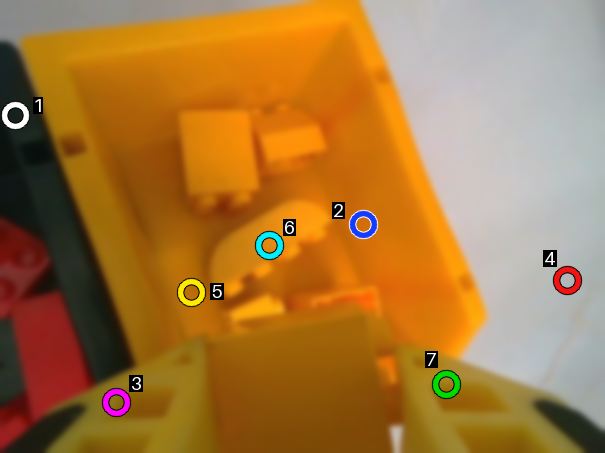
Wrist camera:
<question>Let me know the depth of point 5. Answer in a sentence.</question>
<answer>It's about 18.1 cm away.</answer>
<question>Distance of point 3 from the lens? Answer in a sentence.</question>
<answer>It's roughly 6.6 cm from the lens.</answer>
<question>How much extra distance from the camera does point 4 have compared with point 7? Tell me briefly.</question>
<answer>19.4 cm behind.</answer>
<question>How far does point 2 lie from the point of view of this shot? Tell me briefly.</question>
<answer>Estimated at 18.8 cm.</answer>
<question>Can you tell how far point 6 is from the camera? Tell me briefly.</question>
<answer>16.7 cm.</answer>
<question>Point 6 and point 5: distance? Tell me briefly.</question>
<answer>Looks like 4.8 cm.</answer>
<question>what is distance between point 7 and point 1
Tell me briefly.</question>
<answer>~13.1 cm</answer>
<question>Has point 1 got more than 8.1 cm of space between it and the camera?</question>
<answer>Yes.</answer>
